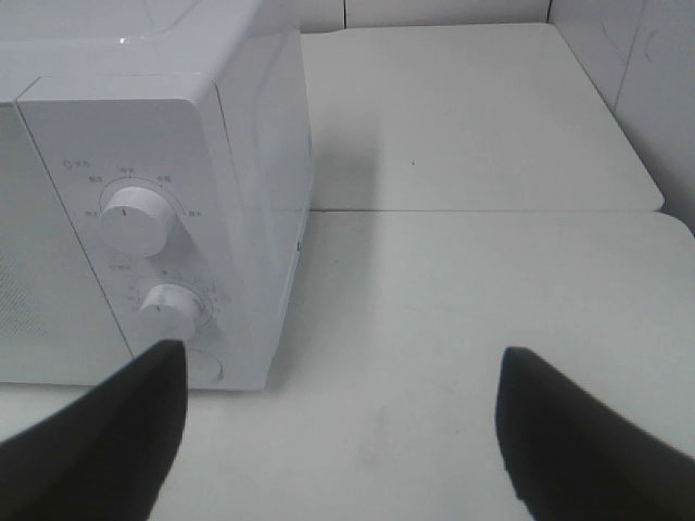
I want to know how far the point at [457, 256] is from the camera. The point at [457, 256] sits about 53.7 centimeters away.
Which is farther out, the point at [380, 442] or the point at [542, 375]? The point at [380, 442] is more distant.
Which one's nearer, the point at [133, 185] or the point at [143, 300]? That's the point at [133, 185].
